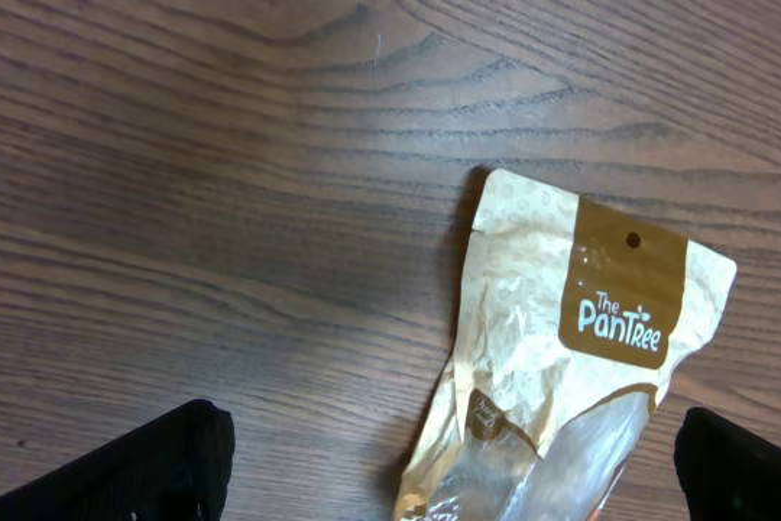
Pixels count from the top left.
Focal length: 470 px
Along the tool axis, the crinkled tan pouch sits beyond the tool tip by 4 inches.
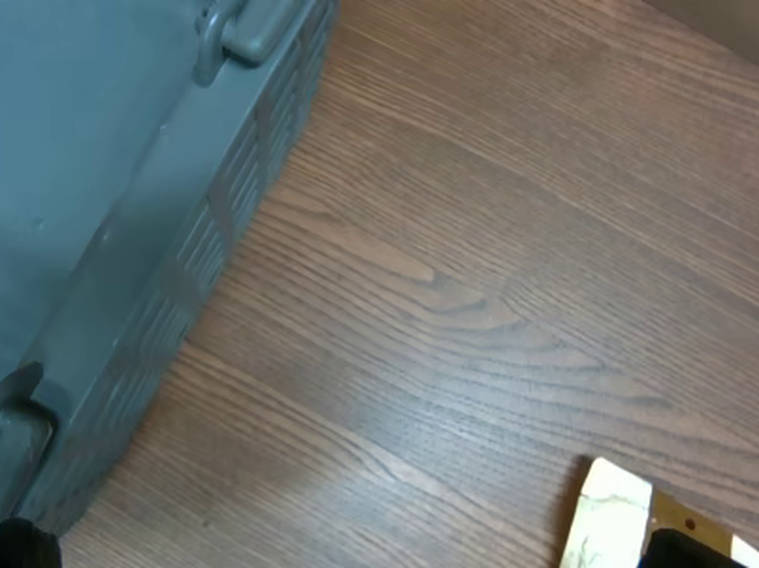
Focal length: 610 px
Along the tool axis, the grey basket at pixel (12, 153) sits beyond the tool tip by 13 inches.
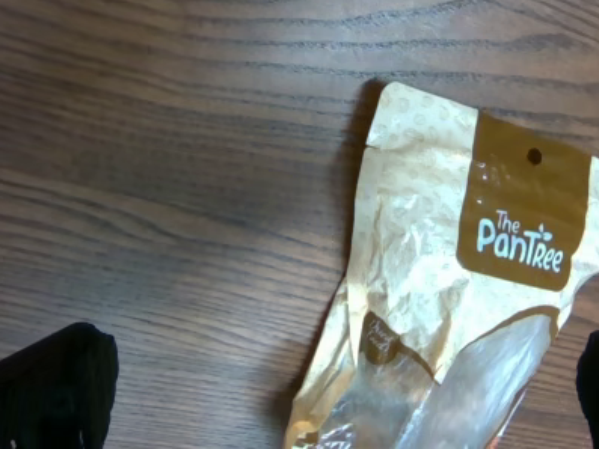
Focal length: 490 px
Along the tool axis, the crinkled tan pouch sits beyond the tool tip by 4 inches.
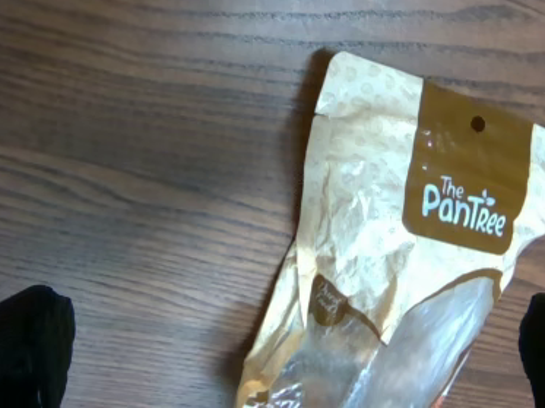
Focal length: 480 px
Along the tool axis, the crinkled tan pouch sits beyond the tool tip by 4 inches.
